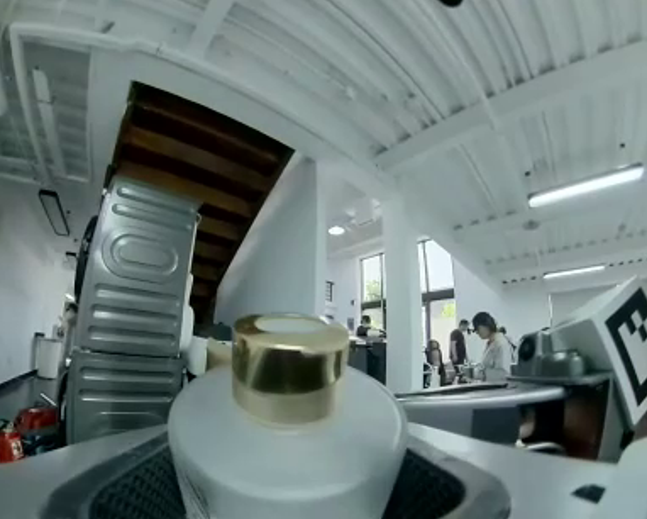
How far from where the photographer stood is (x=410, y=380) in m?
1.803

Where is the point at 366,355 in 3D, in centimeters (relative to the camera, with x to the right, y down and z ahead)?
(37.2, 77.5, 201.8)

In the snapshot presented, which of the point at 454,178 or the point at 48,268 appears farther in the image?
the point at 48,268

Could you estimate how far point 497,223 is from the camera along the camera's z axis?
3095 millimetres

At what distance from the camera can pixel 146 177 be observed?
1.630 metres

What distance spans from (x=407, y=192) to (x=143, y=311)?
7.796 ft

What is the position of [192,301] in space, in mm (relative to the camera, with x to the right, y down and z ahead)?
(-1481, 445, 2616)

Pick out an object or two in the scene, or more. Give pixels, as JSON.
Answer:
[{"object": "frosted bottle", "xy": [287, 472]}]

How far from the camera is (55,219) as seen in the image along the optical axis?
203.5 centimetres

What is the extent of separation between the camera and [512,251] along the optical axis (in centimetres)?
408.2

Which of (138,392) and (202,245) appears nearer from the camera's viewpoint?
(138,392)

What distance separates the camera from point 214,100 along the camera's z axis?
1.374m

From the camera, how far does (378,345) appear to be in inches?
83.83

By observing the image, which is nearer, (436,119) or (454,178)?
(436,119)

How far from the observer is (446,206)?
297.2 centimetres

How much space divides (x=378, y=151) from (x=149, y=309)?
2.105 metres

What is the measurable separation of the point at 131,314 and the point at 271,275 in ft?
3.962

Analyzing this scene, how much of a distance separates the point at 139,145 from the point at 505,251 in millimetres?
5128
